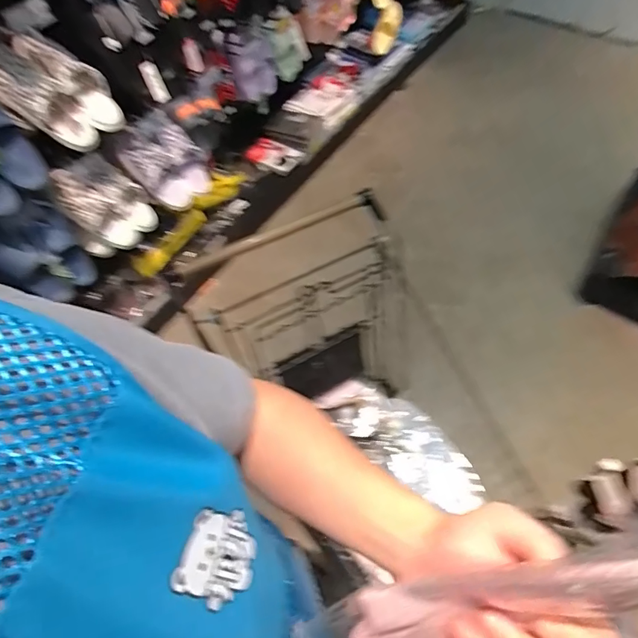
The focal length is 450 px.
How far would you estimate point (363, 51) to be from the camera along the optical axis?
86.75 inches

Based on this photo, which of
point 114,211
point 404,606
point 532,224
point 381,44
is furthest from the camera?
point 381,44

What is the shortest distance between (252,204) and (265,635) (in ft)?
5.481

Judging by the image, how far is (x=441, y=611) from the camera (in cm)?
27.1

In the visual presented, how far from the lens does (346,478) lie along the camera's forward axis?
1.215ft

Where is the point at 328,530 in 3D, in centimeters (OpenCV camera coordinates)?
(0.8, 17.3, 36.7)

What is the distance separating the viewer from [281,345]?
917 millimetres

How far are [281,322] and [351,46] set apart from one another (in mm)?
1950

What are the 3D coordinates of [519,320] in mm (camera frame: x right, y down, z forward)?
(738, 6, 1654)

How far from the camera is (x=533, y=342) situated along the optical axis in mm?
1673

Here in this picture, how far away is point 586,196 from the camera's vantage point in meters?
1.859

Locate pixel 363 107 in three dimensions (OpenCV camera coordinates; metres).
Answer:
(0.210, -1.000, 2.126)

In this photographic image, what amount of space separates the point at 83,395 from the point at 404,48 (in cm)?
242.1

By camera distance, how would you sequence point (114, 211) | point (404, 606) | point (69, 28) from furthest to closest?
1. point (114, 211)
2. point (69, 28)
3. point (404, 606)

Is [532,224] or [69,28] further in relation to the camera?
[532,224]

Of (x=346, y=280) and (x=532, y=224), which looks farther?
(x=532, y=224)

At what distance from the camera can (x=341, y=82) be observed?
206.8 cm

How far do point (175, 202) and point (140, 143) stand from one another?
0.188 m

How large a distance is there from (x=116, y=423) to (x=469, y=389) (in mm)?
1738

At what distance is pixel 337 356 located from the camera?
3.316ft

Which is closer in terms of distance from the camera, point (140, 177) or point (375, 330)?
point (375, 330)

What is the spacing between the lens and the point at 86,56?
1026mm

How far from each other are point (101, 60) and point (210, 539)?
1.161 m
